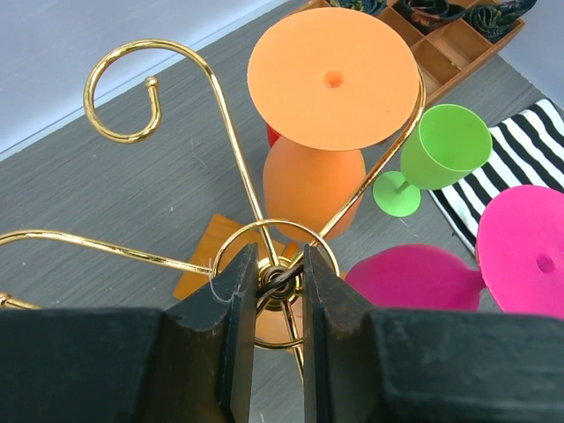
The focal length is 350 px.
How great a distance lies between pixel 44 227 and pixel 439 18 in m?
0.677

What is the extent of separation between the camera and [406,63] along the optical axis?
0.149 m

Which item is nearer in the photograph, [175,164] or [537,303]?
[537,303]

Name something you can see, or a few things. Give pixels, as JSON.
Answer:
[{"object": "orange glass", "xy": [333, 77]}]

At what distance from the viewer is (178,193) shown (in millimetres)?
498

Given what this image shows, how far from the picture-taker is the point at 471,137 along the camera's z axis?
0.392 meters

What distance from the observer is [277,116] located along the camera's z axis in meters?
0.152

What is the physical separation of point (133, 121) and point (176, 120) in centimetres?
6.5

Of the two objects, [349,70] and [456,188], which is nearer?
[349,70]

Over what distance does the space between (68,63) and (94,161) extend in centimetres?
13.9

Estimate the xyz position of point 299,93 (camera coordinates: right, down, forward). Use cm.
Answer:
(0.8, -5.3, 15.4)

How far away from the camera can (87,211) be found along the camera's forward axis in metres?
0.479

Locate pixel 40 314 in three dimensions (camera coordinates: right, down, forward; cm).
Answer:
(-2.4, 1.0, 3.4)

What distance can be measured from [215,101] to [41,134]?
0.266 meters

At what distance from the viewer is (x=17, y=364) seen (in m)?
0.031

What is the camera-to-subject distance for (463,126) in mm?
394

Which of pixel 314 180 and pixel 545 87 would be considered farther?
pixel 545 87

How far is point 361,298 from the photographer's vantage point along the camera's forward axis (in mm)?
90
